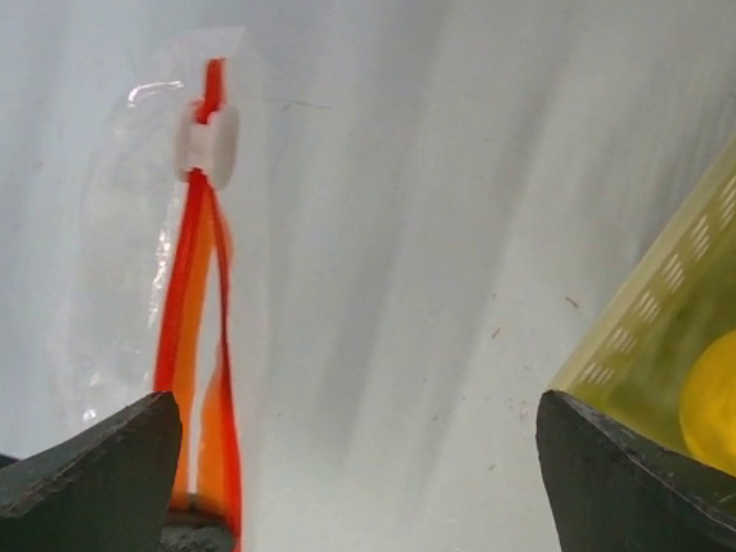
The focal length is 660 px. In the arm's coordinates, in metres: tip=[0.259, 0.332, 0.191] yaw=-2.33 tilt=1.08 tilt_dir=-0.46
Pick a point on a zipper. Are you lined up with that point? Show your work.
Zipper: at (203, 313)
Where the gripper would land if lowered straight down: (545, 407)
Offset right in the image ≈ -0.032 m
Offset up in the image ≈ 0.022 m
Image right, in the arm's axes = (cos(yaw), sin(yaw)) = (cos(-2.33), sin(-2.33)) = (-0.688, -0.725)
Image up, in the arm's axes = (-sin(yaw), cos(yaw)) = (0.725, -0.688)
Move = offset right * image right + offset up * image up = -0.032 * (-0.688, -0.725) + 0.022 * (0.725, -0.688) = (0.038, 0.008) m
Goal = tip + move = (0.259, 0.332) + (0.038, 0.008) = (0.297, 0.340) m
Distance to move = sqrt(0.038^2 + 0.008^2) = 0.039 m
Lined up (within 0.02 m)? 0.039 >= 0.02, so no
